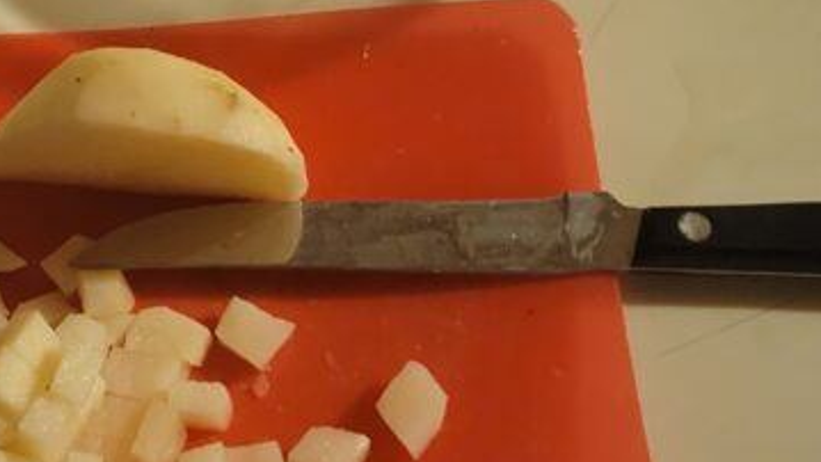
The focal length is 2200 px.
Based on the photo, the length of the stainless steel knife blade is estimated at 0.154 meters.
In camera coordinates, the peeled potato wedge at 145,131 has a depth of 0.592 meters.
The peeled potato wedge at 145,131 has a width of 0.038 meters.
